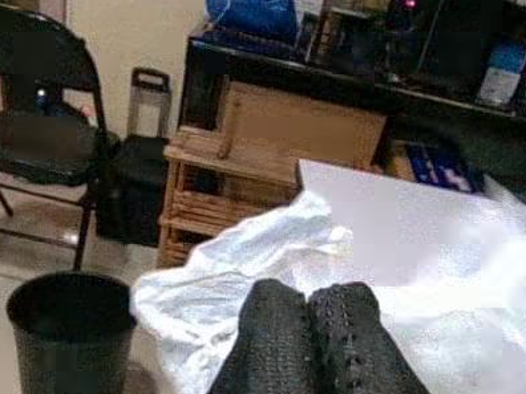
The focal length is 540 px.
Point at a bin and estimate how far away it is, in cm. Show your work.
Position in the image: (60, 357)
Endpoints: (17, 355), (131, 335)
Span in pixels = √((131 − 17)² + (355 − 335)²) = 116 px
True span ≈ 19.5 cm
Distance = focal length × true span ÷ span in pixels = 540 × 19.5 ÷ 116 = 90.8 cm
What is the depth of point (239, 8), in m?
1.546
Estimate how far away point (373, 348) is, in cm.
7.3
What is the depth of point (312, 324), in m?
0.081
